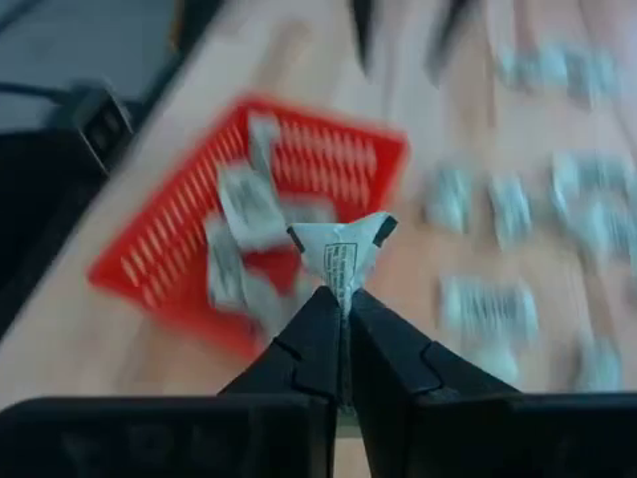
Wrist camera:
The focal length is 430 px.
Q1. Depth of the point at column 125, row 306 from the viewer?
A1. 24.4 centimetres

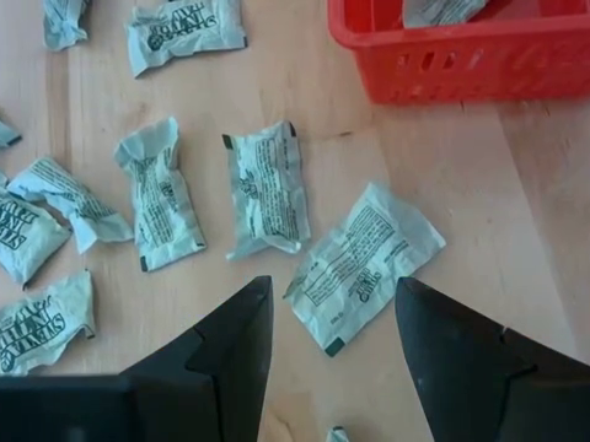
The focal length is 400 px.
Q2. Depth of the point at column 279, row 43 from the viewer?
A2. 17.4 centimetres

